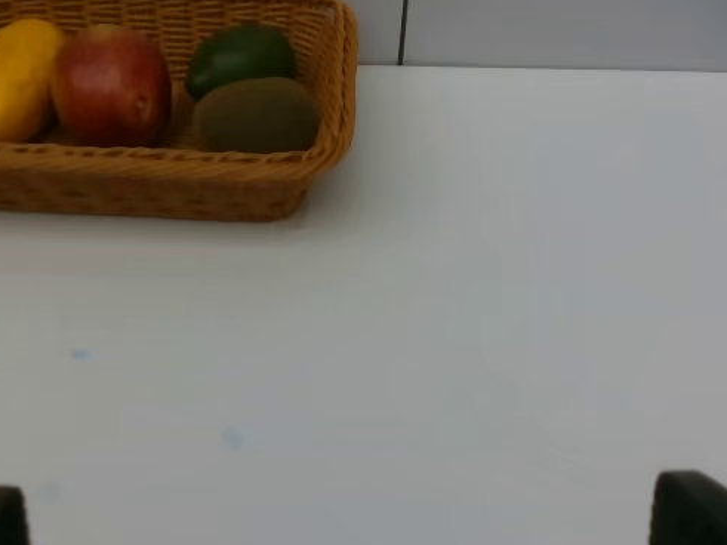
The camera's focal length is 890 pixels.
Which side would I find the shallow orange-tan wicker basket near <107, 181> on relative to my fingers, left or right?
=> left
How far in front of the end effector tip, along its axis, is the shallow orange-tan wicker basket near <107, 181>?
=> 15.8 in
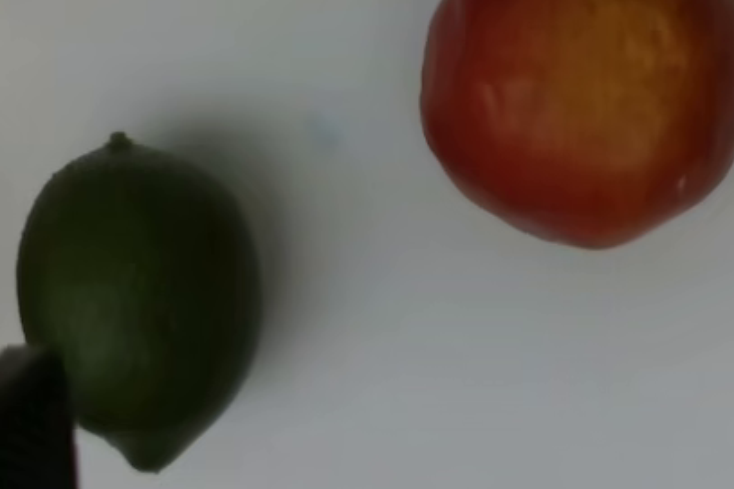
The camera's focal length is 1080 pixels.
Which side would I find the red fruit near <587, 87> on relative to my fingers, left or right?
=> right
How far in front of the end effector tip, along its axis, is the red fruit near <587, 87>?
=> 4.6 in
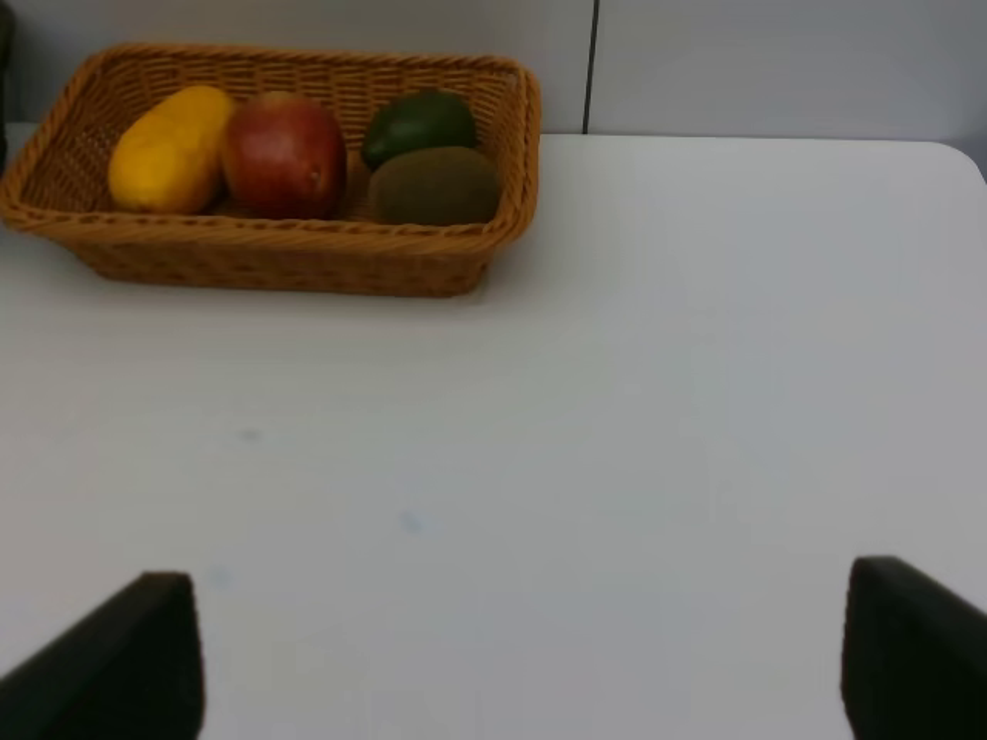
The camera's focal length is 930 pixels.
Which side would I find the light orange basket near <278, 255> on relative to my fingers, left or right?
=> left
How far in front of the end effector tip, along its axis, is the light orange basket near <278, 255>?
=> 15.8 in
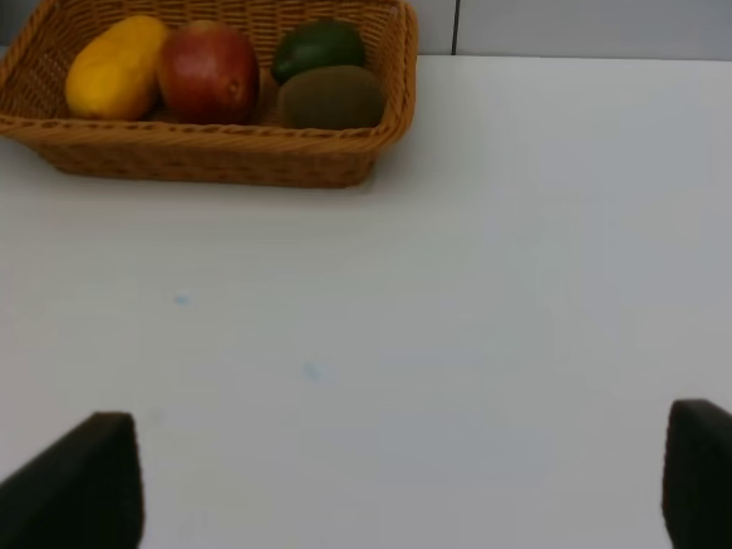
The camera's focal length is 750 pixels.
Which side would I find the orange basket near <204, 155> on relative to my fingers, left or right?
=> left
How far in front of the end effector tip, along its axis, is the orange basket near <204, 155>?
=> 15.9 in
